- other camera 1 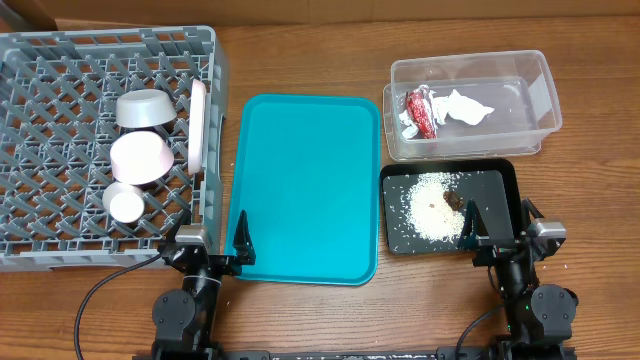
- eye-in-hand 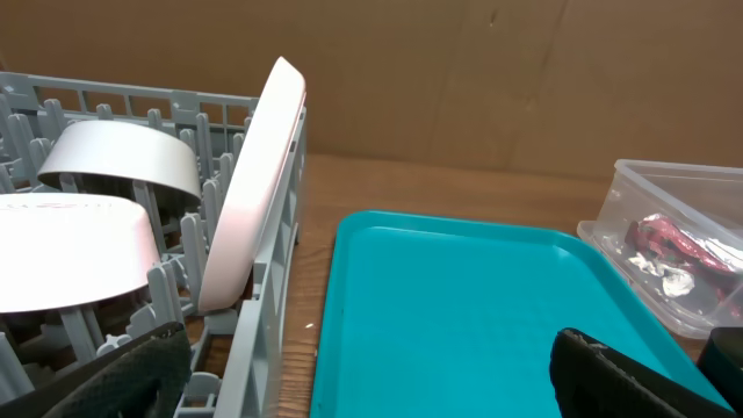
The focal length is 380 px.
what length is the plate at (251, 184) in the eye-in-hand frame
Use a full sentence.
Tip to tip, the plate at (251, 184) in the eye-in-hand frame measures about 151 mm.

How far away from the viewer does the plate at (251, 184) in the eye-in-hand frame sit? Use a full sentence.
The distance between the lens and the plate at (251, 184) in the eye-in-hand frame is 193 mm.

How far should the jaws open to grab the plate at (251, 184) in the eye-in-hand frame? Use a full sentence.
The width of the plate at (251, 184) in the eye-in-hand frame is 22 mm.

